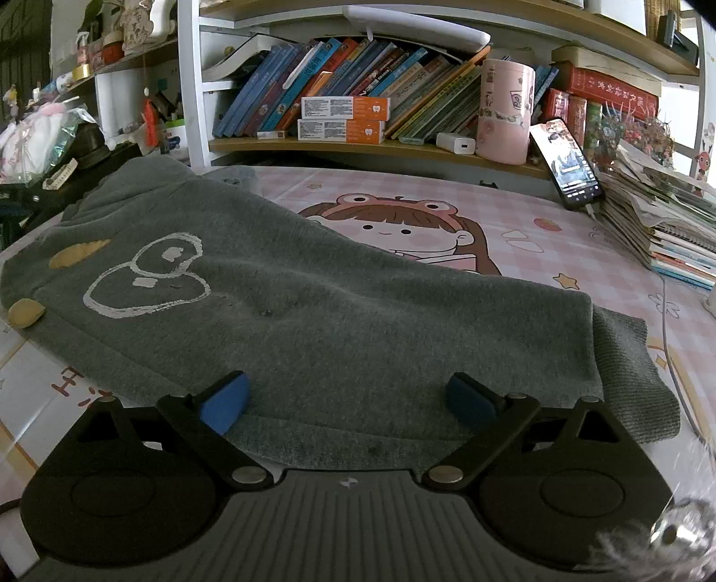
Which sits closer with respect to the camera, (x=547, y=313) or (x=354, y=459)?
(x=354, y=459)

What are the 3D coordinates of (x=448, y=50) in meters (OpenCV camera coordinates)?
(0.175, -0.421, 0.435)

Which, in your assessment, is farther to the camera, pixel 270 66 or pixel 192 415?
pixel 270 66

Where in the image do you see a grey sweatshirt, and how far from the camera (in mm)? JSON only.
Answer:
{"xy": [313, 305], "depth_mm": 168}

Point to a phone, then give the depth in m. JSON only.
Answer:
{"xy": [568, 166], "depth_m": 0.410}

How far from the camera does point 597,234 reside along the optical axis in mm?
343

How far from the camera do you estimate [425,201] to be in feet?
1.28

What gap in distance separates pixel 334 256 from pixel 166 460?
17.0 cm

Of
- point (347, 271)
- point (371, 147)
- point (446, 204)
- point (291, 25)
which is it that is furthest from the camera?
point (291, 25)

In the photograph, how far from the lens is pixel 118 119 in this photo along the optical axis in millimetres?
706

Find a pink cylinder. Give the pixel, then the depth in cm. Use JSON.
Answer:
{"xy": [504, 112], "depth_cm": 39.9}

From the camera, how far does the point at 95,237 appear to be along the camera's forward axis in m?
0.27

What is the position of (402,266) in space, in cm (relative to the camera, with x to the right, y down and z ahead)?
(3.4, -1.9, 19.4)

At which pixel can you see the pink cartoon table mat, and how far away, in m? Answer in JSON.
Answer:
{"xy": [537, 233], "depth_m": 0.326}

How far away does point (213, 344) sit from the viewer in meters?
0.15

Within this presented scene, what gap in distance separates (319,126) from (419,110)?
6.96 inches

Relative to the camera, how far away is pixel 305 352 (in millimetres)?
143

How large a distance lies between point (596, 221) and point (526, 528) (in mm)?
507

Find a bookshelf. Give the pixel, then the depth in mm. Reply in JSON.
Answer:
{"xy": [358, 148], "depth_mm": 514}

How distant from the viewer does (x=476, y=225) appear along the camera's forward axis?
0.34 meters

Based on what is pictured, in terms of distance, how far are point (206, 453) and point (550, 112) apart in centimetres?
63.4

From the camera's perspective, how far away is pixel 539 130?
0.43m
